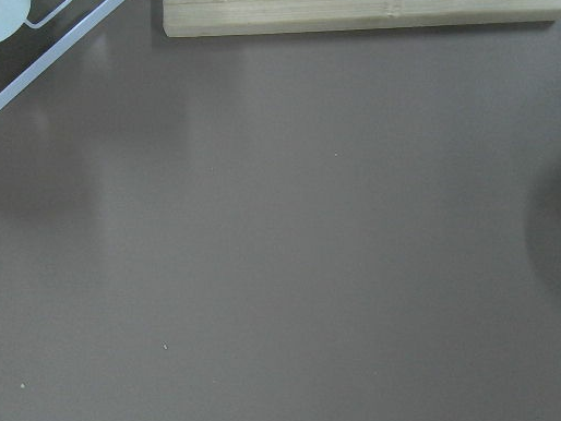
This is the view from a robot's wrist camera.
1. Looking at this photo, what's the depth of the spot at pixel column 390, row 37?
42.3 cm
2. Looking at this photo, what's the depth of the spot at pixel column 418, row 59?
42.0 cm
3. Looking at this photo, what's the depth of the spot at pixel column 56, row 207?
39.6 cm
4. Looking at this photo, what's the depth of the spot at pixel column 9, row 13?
33.4 cm
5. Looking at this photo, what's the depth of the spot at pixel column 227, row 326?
38.0 cm
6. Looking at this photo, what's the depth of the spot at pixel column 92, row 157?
40.3 cm
